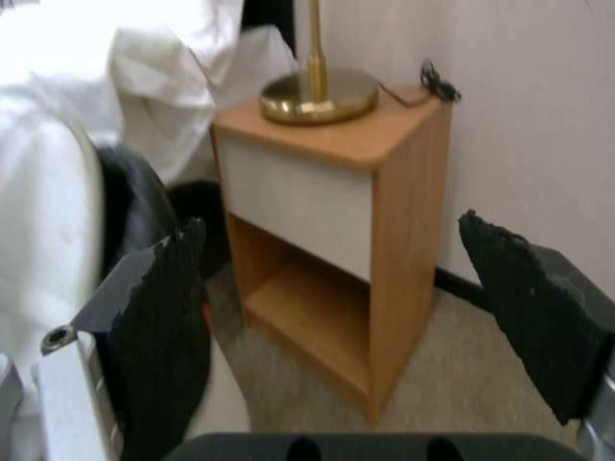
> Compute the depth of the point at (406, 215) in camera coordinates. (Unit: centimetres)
Roughly 53 cm from the viewpoint.
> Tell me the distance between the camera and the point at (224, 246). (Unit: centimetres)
It's about 104 cm away.
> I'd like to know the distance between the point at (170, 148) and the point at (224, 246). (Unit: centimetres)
Approximately 47 cm.
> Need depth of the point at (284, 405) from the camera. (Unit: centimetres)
I'd estimate 68 cm.
